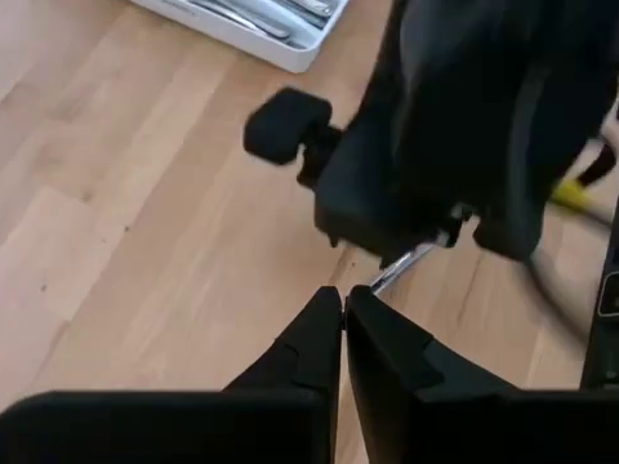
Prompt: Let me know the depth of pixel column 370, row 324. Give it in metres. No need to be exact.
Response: 0.08 m.

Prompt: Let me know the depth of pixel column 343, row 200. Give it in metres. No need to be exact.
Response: 0.19 m.

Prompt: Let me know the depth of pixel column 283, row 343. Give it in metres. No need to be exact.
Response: 0.07 m.

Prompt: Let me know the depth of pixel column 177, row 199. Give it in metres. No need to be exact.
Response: 0.39 m.

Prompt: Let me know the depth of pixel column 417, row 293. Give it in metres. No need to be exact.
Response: 0.38 m.

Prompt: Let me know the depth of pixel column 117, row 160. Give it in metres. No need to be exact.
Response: 0.40 m.

